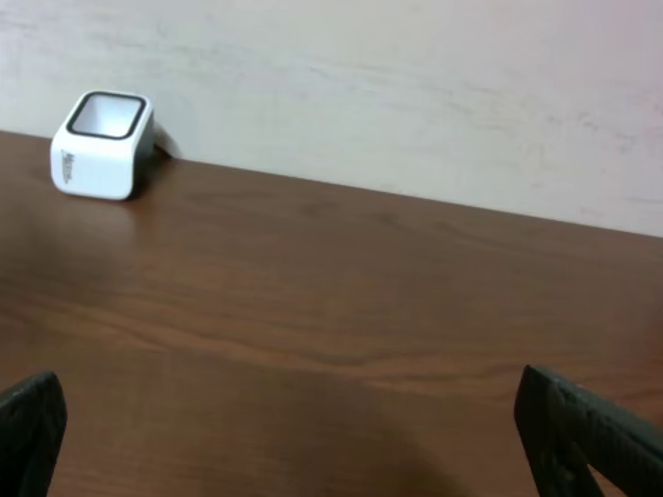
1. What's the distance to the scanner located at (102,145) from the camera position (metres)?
0.423
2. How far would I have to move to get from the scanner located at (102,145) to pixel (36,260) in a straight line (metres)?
0.133
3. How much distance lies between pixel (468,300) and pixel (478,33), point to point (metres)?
0.309
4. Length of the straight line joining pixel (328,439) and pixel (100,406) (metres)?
0.139
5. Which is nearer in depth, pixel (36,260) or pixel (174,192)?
pixel (36,260)
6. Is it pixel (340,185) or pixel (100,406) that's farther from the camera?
pixel (340,185)
